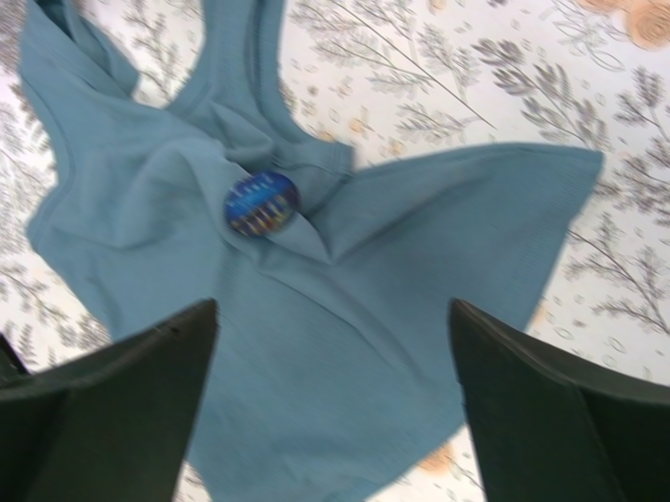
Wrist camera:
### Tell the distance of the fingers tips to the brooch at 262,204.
roughly 105 mm

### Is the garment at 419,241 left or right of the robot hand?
right

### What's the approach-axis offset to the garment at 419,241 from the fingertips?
roughly 107 mm

